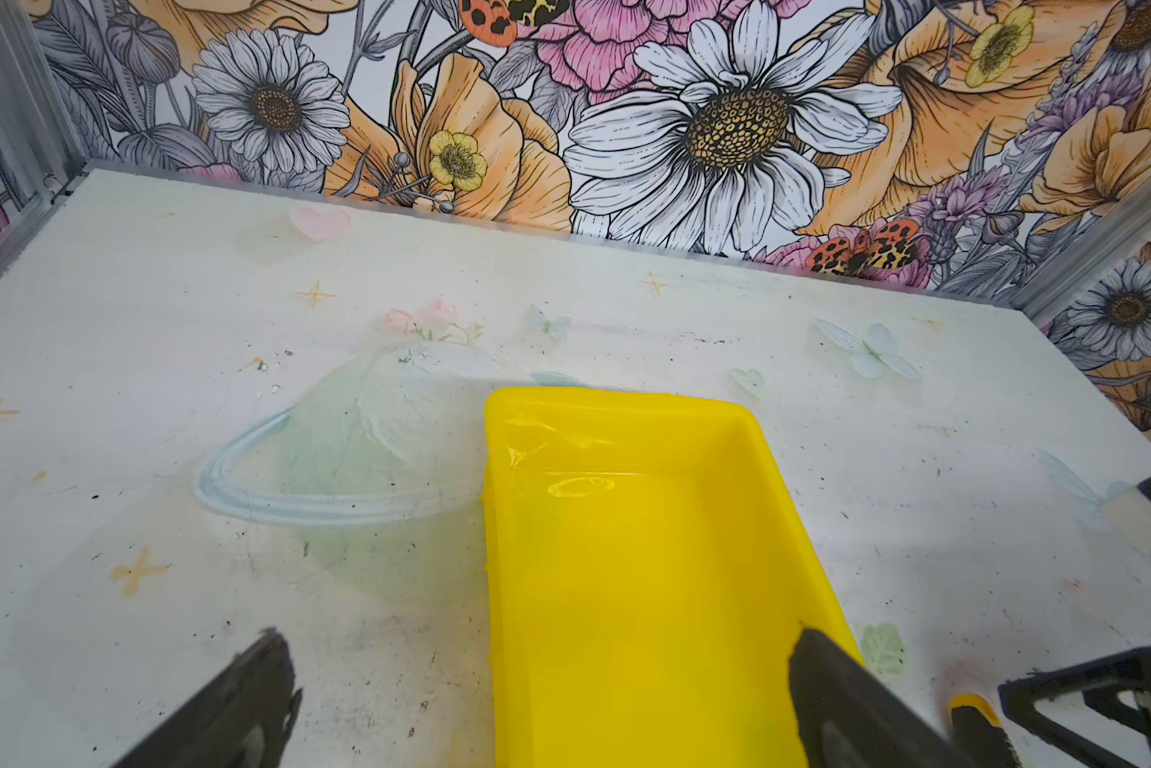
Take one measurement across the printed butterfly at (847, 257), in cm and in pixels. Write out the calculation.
Real size ≈ 13.9 cm
Edges: (808, 269), (916, 237)
Size in the image = √((916 − 808)² + (269 − 237)²) = 113 px
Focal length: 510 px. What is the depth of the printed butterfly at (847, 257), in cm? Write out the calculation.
Distance from the camera = focal length × real size ÷ size in the image = 510 × 13.9 ÷ 113 = 62.7 cm
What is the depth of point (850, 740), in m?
0.080
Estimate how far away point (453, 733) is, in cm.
25.3
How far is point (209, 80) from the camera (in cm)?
44.9
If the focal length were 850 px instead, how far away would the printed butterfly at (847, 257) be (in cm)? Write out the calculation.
Distance from the camera = focal length × real size ÷ size in the image = 850 × 13.9 ÷ 113 = 104.6 cm
